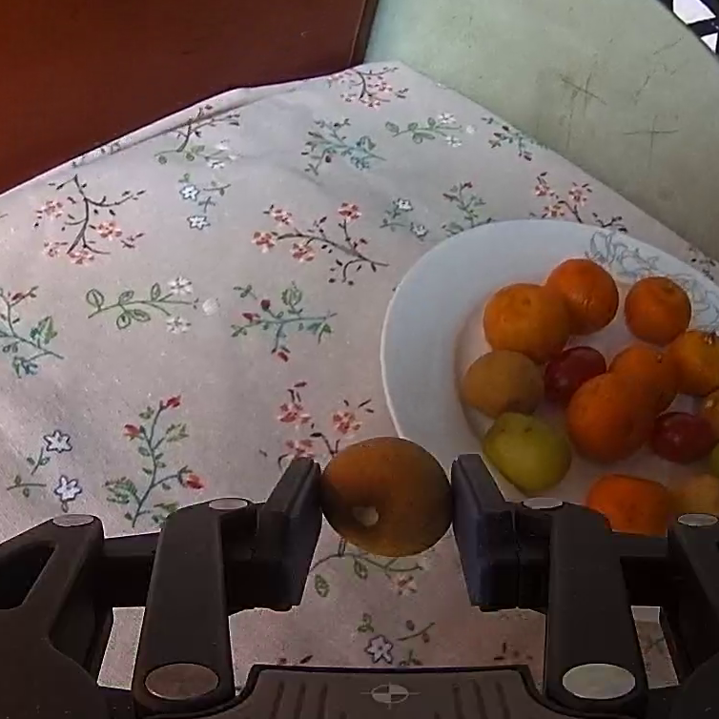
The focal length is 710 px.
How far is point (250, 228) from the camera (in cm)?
31.6
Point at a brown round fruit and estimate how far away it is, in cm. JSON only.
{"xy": [385, 494], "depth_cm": 13.4}
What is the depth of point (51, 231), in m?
0.282
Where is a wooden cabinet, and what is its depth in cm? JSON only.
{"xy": [9, 24], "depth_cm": 25.3}
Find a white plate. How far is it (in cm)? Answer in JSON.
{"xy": [419, 311], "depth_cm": 28.3}
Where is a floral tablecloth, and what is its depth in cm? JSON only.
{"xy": [29, 311], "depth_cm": 25.0}
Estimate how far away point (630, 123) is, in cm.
37.7
